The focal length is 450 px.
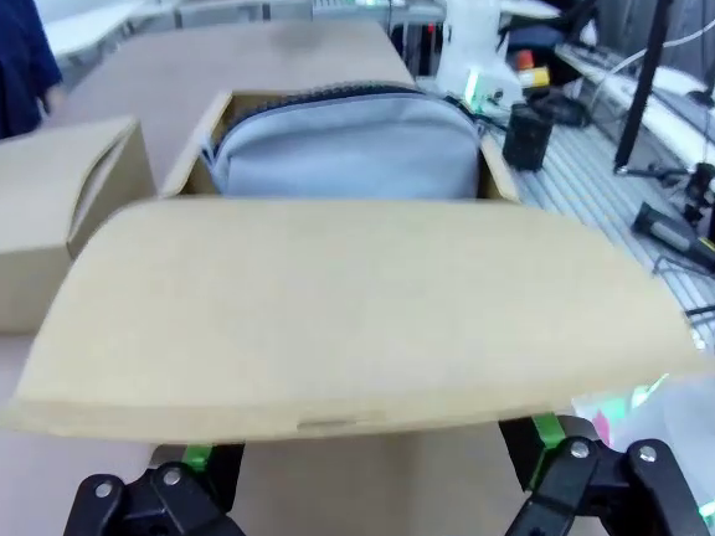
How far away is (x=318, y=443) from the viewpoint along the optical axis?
25.1cm

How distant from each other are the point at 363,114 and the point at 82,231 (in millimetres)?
202

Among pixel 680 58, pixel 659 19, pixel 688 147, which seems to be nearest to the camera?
pixel 659 19

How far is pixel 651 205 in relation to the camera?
694 millimetres

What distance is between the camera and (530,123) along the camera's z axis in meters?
0.72

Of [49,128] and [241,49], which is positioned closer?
[49,128]

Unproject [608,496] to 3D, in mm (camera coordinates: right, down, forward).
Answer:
(61, 55, 87)

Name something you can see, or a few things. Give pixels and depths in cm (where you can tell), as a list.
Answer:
- grey-blue zip pencil case (343,149): 29.2 cm
- lid (346,317)

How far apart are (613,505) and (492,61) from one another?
0.92m

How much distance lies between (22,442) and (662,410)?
0.49 metres

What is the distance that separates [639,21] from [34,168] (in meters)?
3.95

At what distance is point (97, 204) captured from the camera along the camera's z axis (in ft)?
0.91

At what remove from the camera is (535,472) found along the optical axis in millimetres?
105

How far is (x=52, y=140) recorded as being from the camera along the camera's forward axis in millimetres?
326

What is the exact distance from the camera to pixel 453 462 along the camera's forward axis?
244 mm

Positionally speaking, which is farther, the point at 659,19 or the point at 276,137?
the point at 659,19

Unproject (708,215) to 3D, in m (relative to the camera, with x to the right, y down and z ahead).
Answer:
(0.631, -0.093, 0.631)

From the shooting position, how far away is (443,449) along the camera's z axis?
0.25m
